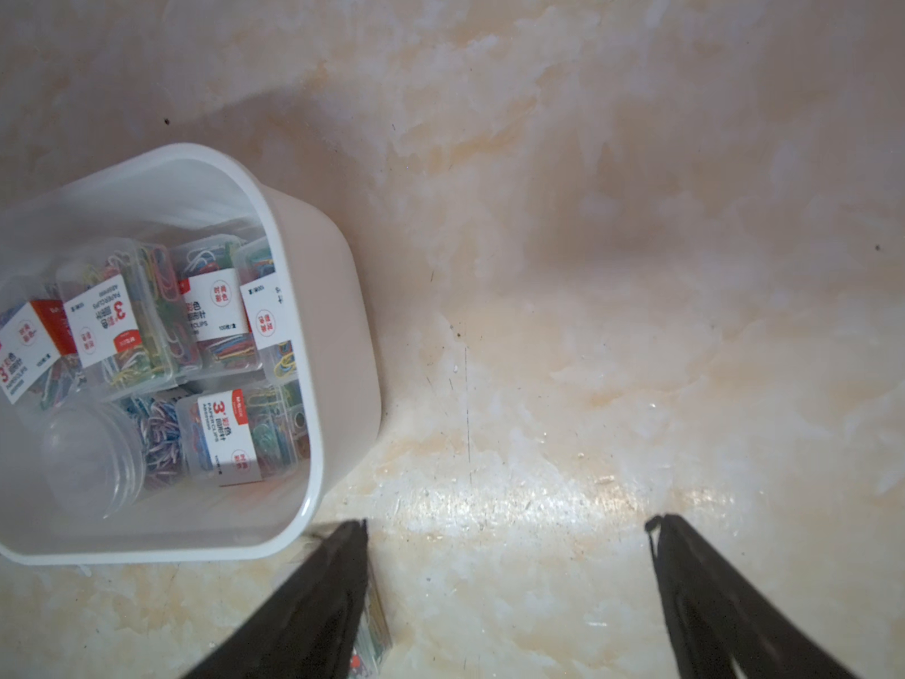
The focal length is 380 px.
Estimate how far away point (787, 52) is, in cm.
15.7
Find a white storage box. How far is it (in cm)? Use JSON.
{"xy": [181, 189], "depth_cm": 17.6}
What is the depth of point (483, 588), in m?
0.214
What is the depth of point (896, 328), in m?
0.157
